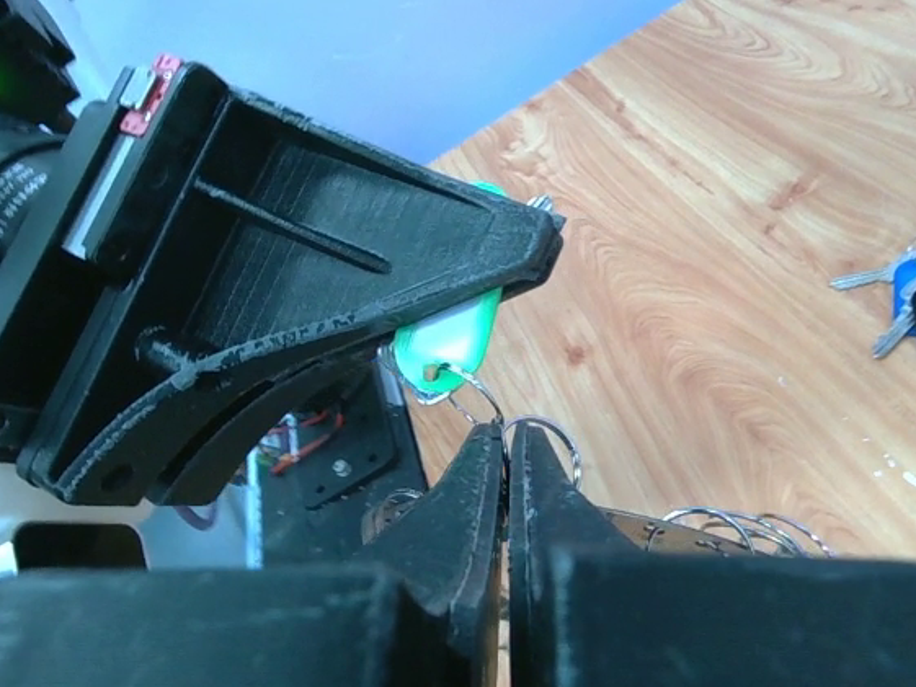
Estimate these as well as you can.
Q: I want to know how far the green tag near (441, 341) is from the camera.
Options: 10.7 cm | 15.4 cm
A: 15.4 cm
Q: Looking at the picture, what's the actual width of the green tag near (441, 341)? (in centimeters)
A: 1.5 cm
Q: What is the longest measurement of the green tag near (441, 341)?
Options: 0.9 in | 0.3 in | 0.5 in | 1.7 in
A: 0.9 in
